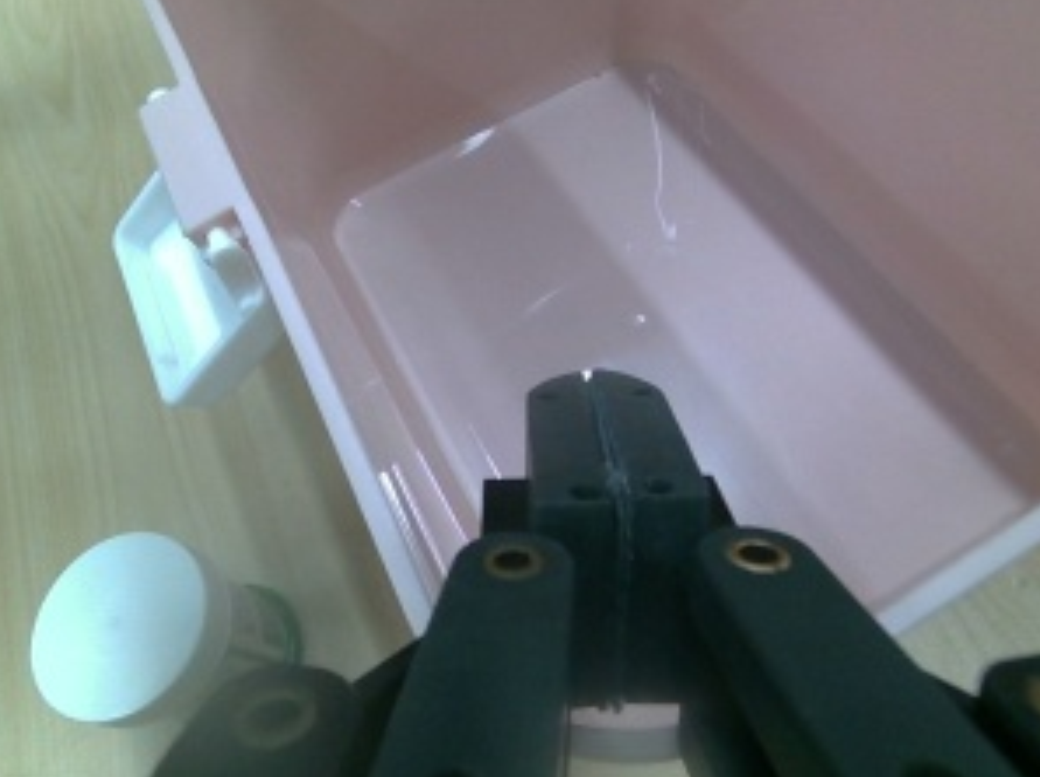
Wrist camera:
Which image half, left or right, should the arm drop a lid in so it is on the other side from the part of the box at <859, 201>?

Left

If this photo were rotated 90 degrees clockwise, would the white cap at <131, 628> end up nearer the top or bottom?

Top

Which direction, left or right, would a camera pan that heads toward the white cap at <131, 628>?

Left

